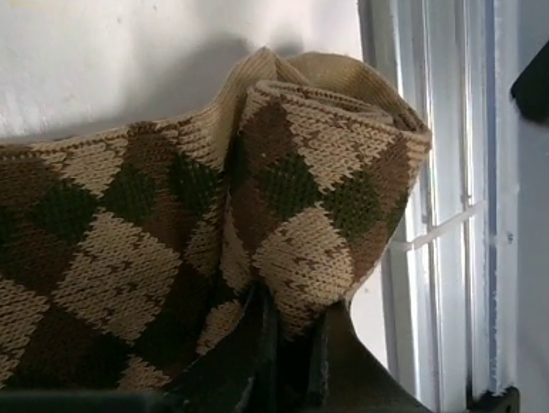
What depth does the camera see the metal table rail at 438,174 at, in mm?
224 mm
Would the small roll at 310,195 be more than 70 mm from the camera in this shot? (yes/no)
yes
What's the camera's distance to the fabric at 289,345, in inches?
3.9 in
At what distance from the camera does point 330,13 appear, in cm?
17.6 cm
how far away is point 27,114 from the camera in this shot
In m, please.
0.122 m
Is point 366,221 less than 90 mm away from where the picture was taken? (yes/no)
no
